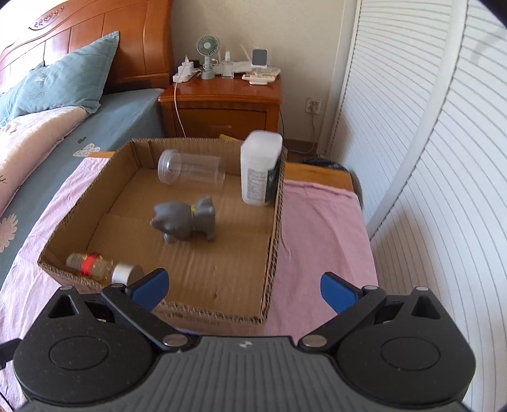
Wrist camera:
Looking through the camera, the grey toy dog at (176, 219) is about 25 cm away.
The white bottle at (261, 149) is approximately 4 cm in width.
At its longest, the white bottle at (261, 149) measures roughly 10 cm.
